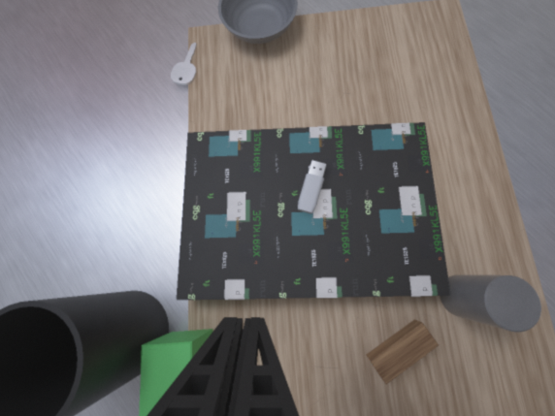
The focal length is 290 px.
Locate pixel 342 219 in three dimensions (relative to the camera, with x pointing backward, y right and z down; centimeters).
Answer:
(-22.9, 5.1, 0.9)

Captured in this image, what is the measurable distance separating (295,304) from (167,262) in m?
0.120

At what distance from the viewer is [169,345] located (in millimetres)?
201

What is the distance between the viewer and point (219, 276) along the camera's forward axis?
0.227m

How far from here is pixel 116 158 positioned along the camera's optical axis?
29.4 centimetres

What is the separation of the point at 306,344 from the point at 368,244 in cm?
9.6

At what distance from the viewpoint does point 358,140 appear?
0.242m

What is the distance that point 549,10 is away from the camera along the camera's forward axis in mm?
290

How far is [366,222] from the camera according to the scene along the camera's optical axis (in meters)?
0.226

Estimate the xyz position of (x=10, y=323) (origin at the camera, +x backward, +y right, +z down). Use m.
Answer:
(-0.179, -0.156, 0.068)

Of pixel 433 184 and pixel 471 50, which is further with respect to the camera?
pixel 471 50

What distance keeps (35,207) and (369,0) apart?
40.4 cm

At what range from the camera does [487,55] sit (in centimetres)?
28.5

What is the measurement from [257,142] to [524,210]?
0.793 ft

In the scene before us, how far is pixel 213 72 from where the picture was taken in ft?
0.995
